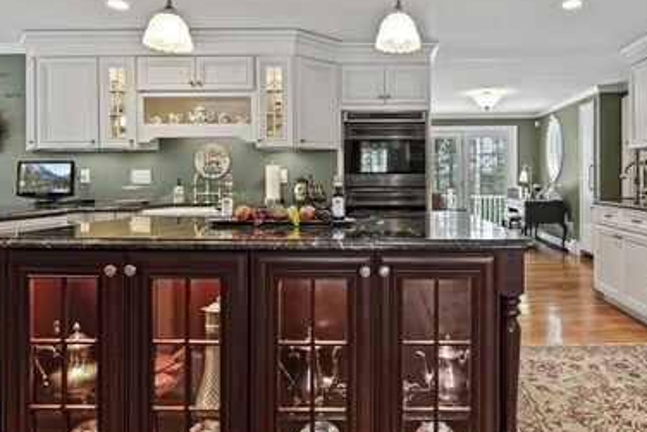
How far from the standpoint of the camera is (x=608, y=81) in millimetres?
6179

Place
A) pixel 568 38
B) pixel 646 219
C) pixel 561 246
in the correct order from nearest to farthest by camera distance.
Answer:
pixel 646 219, pixel 568 38, pixel 561 246

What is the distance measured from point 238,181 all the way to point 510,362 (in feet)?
12.9

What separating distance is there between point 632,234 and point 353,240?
10.2 ft

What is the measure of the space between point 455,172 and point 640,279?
6.03m

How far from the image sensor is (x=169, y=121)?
4.95 meters

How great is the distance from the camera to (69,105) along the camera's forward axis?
16.2 ft

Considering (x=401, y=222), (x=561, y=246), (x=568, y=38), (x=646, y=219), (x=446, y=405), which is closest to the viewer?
(x=446, y=405)

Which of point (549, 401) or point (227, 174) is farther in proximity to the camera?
point (227, 174)

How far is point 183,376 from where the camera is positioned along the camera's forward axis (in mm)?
1821

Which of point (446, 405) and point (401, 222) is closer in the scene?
point (446, 405)

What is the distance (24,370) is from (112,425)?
341mm

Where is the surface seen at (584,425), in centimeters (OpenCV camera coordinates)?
(122, 98, 231)

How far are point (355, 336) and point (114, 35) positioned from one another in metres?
4.13

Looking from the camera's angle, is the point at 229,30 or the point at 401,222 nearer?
the point at 401,222

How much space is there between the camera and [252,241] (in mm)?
1724

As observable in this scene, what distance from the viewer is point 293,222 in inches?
88.4

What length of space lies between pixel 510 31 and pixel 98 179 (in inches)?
161

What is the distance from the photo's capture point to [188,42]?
8.01 feet

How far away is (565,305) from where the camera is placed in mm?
4422

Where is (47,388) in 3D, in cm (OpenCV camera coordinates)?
(-89, 56, 189)

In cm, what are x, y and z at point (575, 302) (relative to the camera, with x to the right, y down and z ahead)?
(232, 79, 452)

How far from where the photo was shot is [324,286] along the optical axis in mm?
1732
